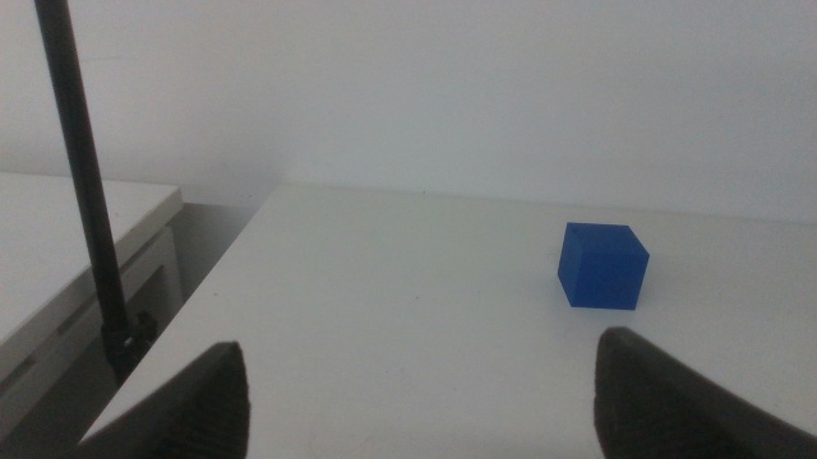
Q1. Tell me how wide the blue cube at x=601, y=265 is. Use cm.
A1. 7.1 cm

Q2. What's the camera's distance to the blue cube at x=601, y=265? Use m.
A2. 0.445 m

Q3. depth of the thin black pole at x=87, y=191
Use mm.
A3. 441 mm

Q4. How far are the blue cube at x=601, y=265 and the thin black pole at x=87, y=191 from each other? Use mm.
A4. 396 mm

